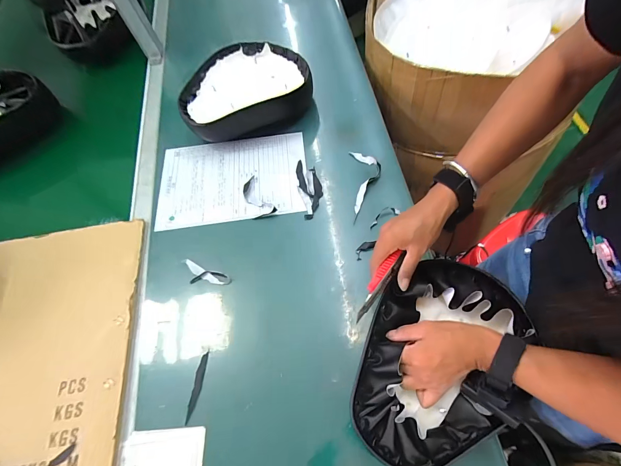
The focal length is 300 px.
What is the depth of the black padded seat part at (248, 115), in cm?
65.5
